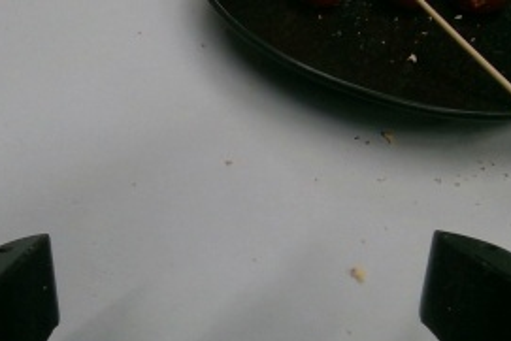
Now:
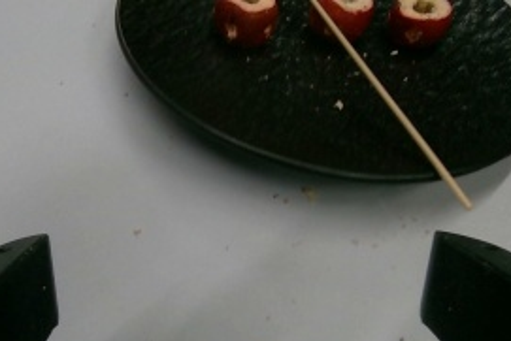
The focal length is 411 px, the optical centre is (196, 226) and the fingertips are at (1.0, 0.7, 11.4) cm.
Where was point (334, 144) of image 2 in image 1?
[415, 88]
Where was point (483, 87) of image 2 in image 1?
out of view
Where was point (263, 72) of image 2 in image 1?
[335, 29]
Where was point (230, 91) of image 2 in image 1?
[308, 41]
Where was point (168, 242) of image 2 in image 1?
[259, 173]
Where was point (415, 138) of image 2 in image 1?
[497, 82]
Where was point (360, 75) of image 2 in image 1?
[430, 32]
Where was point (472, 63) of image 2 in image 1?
out of view
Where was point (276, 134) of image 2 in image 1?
[359, 77]
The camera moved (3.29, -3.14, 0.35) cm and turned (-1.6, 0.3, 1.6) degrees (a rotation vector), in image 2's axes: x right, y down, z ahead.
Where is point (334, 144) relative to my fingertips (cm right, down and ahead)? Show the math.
Same point in image 1: (415, 88)
Lens distortion: small
With the camera's turn undone = (415, 88) rotated by (1.6, -0.3, -1.6) degrees = (410, 69)
Parallax in x = 410 - 334 = 76 px
Pixels from centre = 410 - 196 = 214 px
Depth = (focal length * move right - pixels from centre * move ahead) / parallax = (411 * 3.29 - 214 * 0.35) / 76 = (1352.19 - 74.9) / 76 = 1277.29 / 76 = 16.8 cm
Right of the camera = (x - centre x) * depth / focal length = (334 - 196) * 16.8 / 411 = 5.6 cm
Down from the camera = (y - centre y) * depth / focal length = (144 - 226) * 16.8 / 411 = -3.4 cm
From the fingertips = (right, down, depth) - fingertips = (5.6, -3.4, 16.8) - (1.0, 0.7, 11.4) = (4.6, -4.1, 5.4) cm
Between the fingers? no
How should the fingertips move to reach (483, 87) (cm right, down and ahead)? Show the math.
Same point in image 1: out of view, so can't triangulate
Estimated depth ≈ 19.1 cm
Right of the camera ≈ 13.5 cm
Down from the camera ≈ -6.5 cm
From the fingertips = (right, down, depth) - fingertips = (13.5, -6.5, 19.1) - (1.0, 0.7, 11.4) = (12.5, -7.2, 7.7) cm
Between the fingers? no
